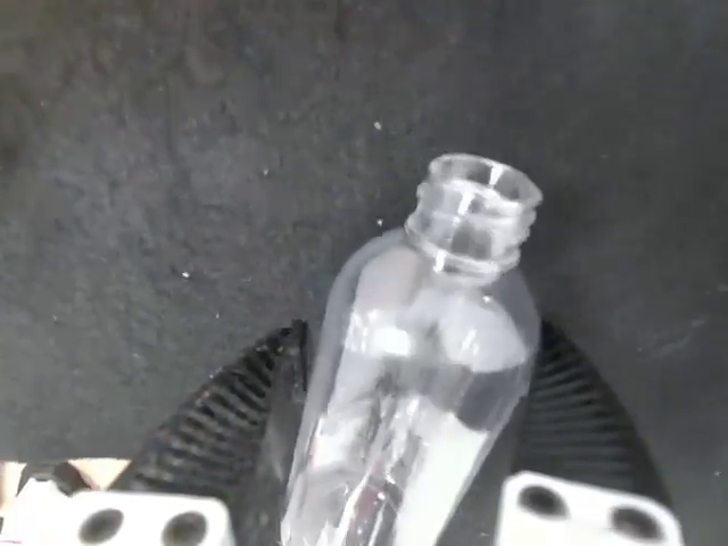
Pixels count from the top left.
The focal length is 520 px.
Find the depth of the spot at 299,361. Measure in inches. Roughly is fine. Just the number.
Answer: 5
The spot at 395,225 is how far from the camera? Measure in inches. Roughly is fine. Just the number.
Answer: 5
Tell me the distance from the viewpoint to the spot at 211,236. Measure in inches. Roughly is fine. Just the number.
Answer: 5
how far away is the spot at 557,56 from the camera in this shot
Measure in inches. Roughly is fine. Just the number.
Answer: 4
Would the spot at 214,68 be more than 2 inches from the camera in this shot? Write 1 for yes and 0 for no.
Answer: 1
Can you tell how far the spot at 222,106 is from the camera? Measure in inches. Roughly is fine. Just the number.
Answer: 4
